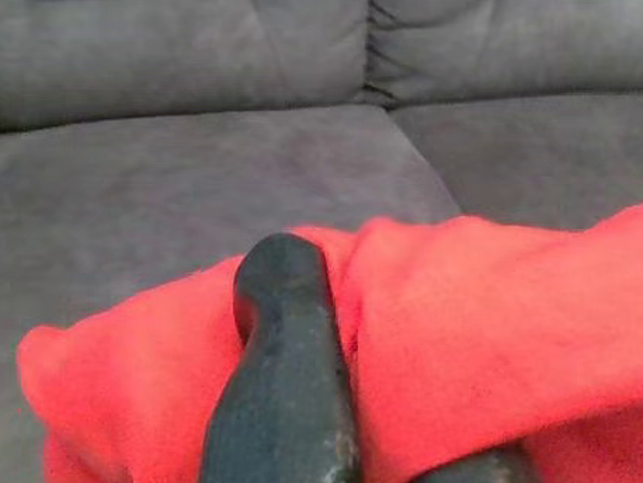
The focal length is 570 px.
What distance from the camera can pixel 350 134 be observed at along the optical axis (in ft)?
2.060

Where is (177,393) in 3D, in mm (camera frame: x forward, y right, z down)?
(81, -21, 22)

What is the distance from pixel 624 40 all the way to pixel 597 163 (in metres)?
0.238

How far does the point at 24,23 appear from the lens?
55.3 cm

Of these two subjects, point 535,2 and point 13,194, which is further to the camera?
point 535,2

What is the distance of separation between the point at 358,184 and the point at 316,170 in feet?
0.145

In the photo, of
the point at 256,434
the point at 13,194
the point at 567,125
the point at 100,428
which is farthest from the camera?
the point at 567,125

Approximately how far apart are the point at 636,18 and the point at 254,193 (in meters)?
0.564

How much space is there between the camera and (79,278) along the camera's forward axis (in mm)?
412

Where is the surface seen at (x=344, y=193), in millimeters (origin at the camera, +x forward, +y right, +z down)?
(525, 21, -44)

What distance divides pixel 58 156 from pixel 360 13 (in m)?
0.373

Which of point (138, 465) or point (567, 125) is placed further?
point (567, 125)

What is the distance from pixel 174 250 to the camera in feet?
1.448

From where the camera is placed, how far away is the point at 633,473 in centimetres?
8.0

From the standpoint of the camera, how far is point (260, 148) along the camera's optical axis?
57.7 centimetres

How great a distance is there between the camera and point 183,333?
3.75 inches

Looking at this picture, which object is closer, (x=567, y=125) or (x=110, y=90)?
(x=110, y=90)

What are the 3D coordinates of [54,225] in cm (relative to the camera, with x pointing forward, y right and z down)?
(45.8, -22.0, -1.3)

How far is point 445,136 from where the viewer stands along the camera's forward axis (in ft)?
2.142

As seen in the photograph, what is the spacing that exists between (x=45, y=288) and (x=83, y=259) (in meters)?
0.037

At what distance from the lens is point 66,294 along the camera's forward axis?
400 mm

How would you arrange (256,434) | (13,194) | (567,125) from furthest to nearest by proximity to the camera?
(567,125) → (13,194) → (256,434)

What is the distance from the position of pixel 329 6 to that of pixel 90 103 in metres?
0.286
